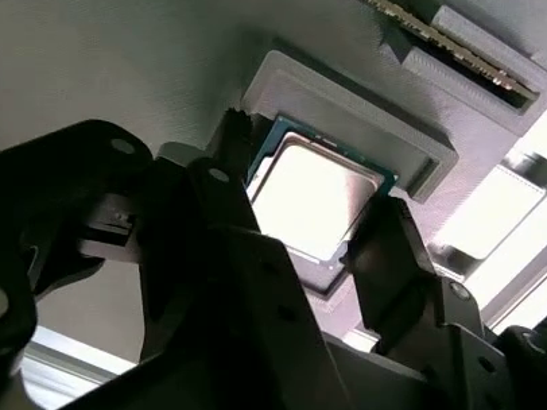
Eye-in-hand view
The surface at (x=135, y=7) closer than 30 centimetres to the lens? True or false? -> true
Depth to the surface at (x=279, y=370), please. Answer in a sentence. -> In this image, the depth of the surface at (x=279, y=370) is roughly 6.9 centimetres.
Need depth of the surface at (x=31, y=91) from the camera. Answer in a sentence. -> The surface at (x=31, y=91) lies at roughly 14.9 centimetres from the camera.
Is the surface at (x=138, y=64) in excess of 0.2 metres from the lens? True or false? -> false
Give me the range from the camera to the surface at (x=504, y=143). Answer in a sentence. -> In this image, the depth of the surface at (x=504, y=143) is roughly 15.2 centimetres.
